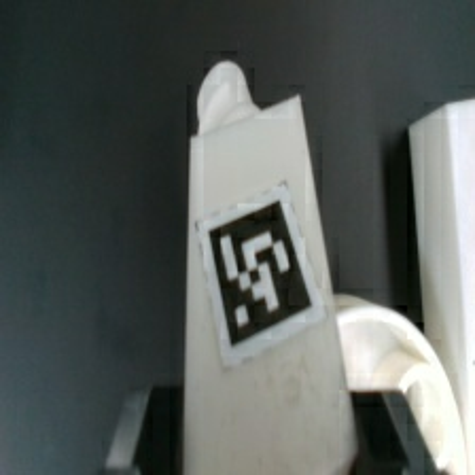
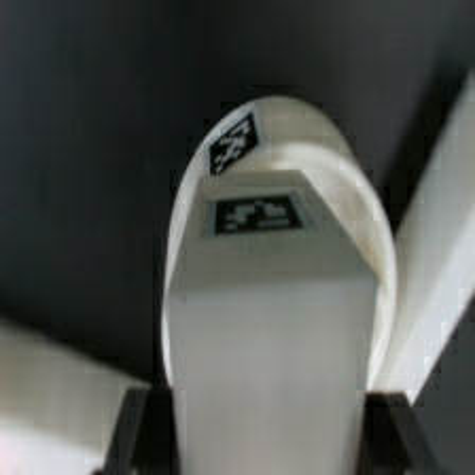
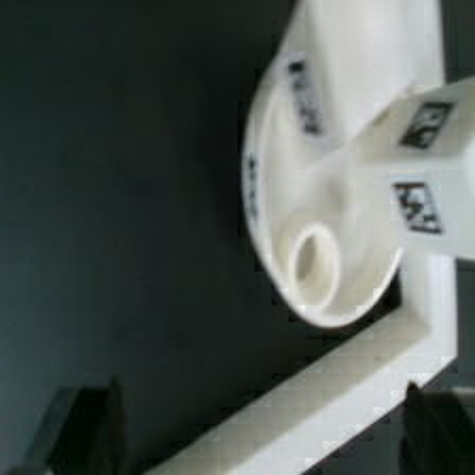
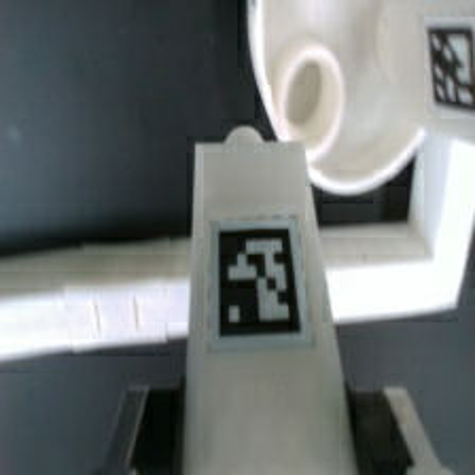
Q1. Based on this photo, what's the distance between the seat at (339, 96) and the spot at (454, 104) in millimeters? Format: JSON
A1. {"estimate_mm": 47}

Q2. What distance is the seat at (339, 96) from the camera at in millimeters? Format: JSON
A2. {"estimate_mm": 161}

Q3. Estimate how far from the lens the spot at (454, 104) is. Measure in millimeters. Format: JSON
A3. {"estimate_mm": 134}

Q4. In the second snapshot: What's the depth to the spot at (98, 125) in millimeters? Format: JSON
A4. {"estimate_mm": 139}

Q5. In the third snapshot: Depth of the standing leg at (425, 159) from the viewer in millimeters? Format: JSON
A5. {"estimate_mm": 157}

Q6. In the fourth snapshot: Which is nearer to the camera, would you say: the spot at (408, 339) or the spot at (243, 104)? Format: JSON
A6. {"estimate": "spot at (243, 104)"}

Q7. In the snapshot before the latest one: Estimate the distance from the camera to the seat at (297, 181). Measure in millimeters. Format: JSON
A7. {"estimate_mm": 214}

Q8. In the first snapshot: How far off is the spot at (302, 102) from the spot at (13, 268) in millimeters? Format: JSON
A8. {"estimate_mm": 154}

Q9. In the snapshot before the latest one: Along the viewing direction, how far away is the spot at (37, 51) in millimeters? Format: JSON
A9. {"estimate_mm": 175}

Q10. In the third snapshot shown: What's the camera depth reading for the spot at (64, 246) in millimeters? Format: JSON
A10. {"estimate_mm": 191}

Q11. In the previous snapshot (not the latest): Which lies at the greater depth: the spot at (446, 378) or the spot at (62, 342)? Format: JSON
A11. {"estimate": "spot at (446, 378)"}

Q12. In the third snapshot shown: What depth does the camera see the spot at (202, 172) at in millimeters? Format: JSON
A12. {"estimate_mm": 204}

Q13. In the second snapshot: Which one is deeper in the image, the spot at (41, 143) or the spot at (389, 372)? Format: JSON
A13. {"estimate": "spot at (389, 372)"}

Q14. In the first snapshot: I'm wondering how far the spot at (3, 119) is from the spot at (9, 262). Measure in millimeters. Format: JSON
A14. {"estimate_mm": 39}

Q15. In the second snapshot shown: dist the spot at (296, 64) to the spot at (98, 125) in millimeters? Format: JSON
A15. {"estimate_mm": 83}

